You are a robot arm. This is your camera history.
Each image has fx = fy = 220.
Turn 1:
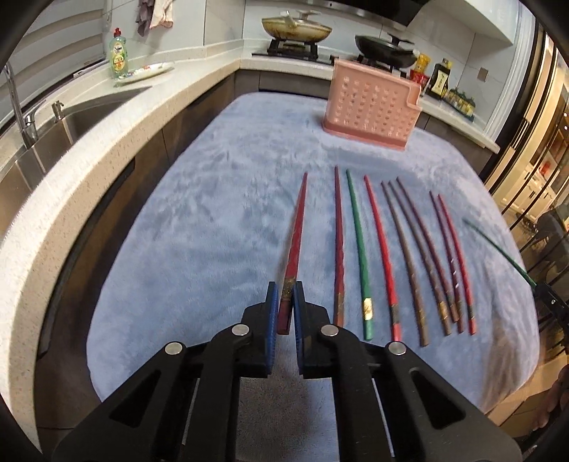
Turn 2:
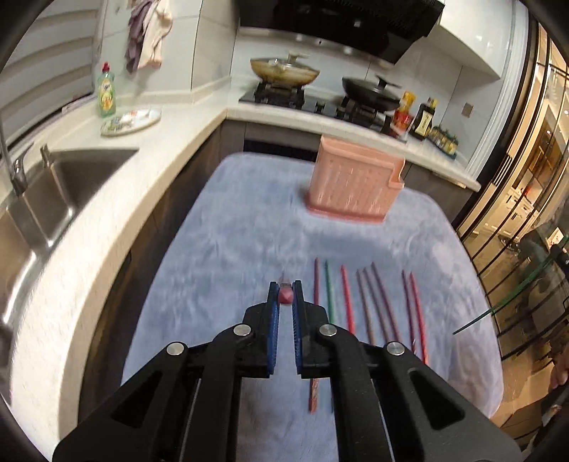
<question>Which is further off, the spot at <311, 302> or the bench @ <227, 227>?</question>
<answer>The bench @ <227, 227>.</answer>
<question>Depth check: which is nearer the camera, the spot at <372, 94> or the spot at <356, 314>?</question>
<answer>The closer one is the spot at <356, 314>.</answer>
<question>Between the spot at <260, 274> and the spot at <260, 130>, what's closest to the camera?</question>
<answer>The spot at <260, 274> is closer.</answer>
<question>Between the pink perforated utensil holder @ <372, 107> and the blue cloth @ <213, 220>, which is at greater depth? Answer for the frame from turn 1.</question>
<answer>The pink perforated utensil holder is the farther one.</answer>
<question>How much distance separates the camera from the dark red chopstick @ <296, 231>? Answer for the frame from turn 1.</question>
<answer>Close to 22.5cm.</answer>
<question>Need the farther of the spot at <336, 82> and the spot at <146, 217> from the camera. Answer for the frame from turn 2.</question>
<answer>The spot at <336, 82> is the more distant one.</answer>
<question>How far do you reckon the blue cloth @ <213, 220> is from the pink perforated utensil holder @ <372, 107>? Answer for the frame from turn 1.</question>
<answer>I get 33.7cm.</answer>
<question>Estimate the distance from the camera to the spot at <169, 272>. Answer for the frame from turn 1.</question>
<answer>It's roughly 18.7cm from the lens.</answer>
